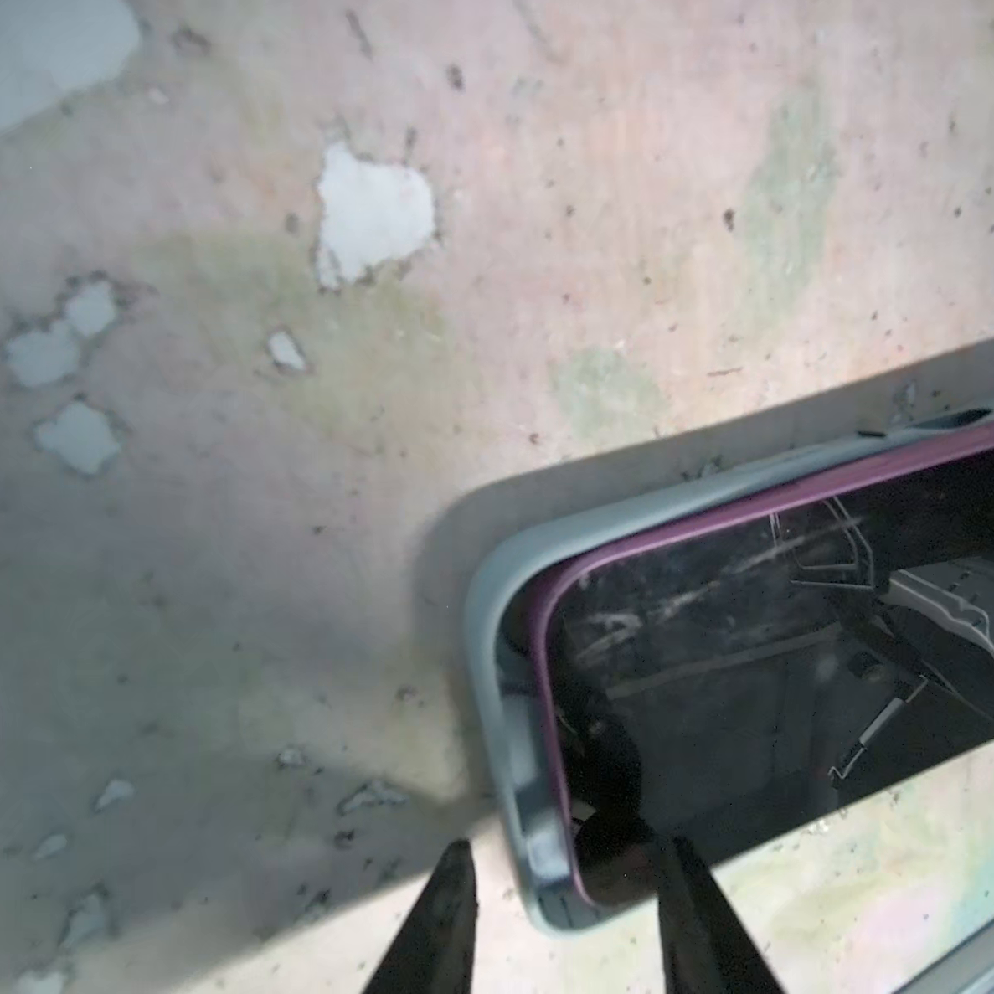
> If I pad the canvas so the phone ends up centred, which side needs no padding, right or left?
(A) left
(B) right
(A)
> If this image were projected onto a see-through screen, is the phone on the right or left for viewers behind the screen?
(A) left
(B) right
(A)
